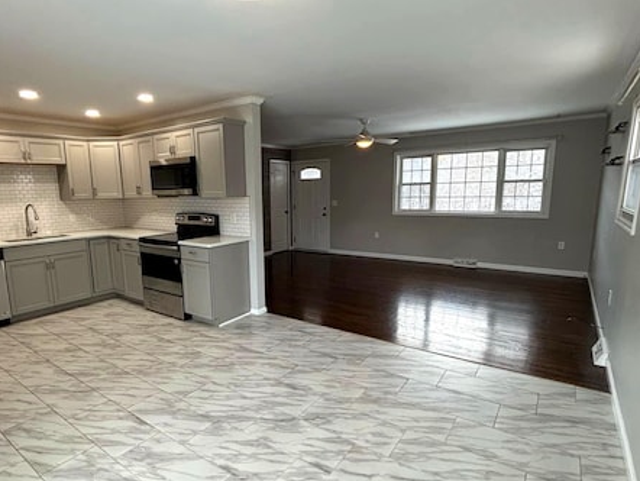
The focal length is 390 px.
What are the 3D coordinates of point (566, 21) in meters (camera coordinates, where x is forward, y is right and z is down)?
(2.63, 1.49, -1.34)

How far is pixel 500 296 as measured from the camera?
5.49m

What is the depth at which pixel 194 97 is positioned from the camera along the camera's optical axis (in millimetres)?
4103

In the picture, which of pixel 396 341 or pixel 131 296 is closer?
pixel 396 341

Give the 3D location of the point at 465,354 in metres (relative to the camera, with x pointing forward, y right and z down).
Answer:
(3.58, 1.26, 1.02)

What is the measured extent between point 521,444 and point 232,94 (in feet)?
12.5

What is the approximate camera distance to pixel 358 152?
8234 millimetres

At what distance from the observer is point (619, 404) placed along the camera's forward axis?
2650 mm

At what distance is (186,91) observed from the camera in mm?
3842

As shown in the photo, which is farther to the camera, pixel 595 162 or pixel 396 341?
pixel 595 162

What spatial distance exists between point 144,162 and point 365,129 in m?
3.32

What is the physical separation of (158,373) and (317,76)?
2910 mm

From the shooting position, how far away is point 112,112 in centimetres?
463

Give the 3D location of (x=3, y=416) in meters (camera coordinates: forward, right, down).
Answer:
(2.33, -2.14, 1.19)

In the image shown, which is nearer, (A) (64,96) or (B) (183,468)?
(B) (183,468)

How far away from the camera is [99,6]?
77.9 inches

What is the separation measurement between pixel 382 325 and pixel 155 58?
3.32 m

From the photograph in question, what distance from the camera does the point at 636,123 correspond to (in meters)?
3.52

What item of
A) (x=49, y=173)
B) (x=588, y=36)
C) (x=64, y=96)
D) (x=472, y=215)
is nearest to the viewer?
(x=588, y=36)

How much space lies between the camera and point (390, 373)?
3.17 m

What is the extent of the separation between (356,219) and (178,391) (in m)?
6.19

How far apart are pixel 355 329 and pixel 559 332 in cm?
201

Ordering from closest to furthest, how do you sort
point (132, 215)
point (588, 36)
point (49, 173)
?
point (588, 36) < point (49, 173) < point (132, 215)
